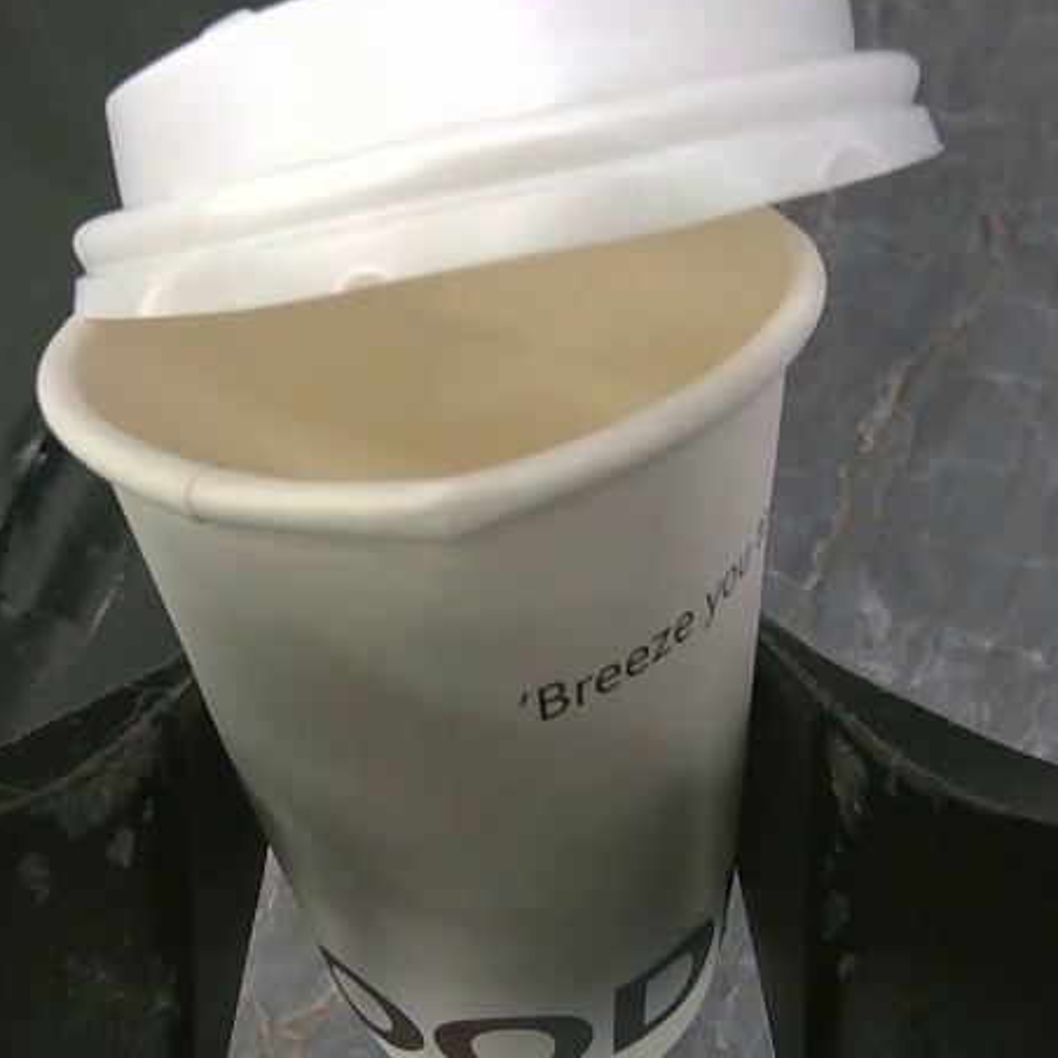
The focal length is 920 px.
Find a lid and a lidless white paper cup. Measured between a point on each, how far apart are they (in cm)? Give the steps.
Lid: at (541, 92), depth ≈ 6.4 cm
Lidless white paper cup: at (473, 670), depth ≈ 6.9 cm
Difference in the image plane ≈ 4.2 cm
Depth difference = 6.9 − 6.4 = 0.5 cm
Distance = √(difference in the image plane² + depth difference²) = √(4.2² + 0.5²) = 4.2 cm
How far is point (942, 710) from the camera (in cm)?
18.2
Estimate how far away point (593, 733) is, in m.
0.078
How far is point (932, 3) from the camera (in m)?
0.154
